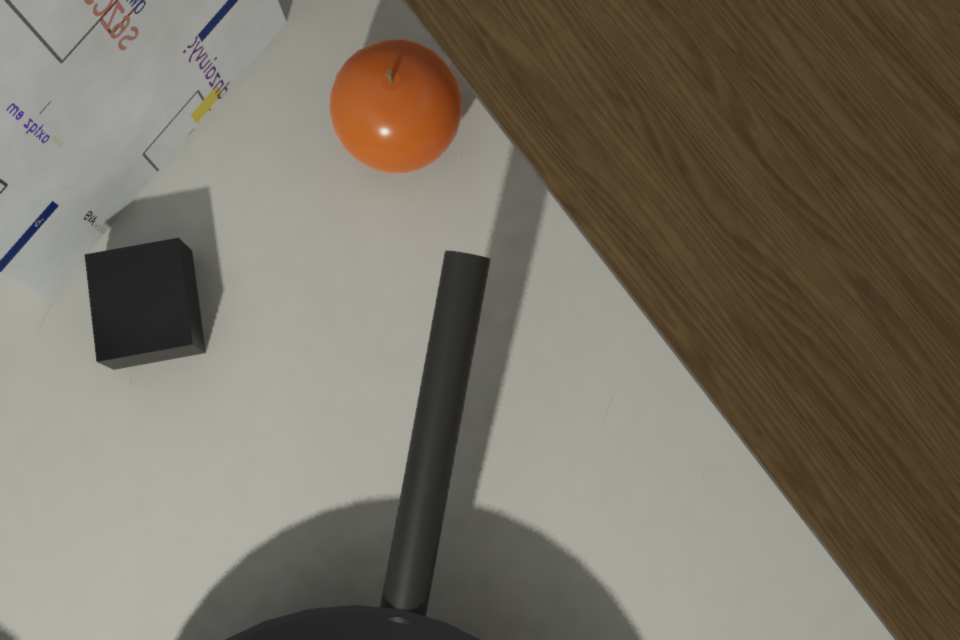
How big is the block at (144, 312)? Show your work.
Actual span ≈ 6.0 cm
Edges: (136, 245), (151, 362)
Span in the image = sqrt((151 - 136)^2 + (362 - 245)^2) = 118 px
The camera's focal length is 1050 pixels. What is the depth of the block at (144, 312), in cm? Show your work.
Distance from the camera = focal length * actual span / span in the image = 1050 * 6.0 / 118 = 53.4 cm
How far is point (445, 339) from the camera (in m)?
0.482
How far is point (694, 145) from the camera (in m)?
1.410
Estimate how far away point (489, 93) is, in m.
1.427
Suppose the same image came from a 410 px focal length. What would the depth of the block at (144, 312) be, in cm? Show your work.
Distance from the camera = focal length * actual span / span in the image = 410 * 6.0 / 118 = 20.8 cm
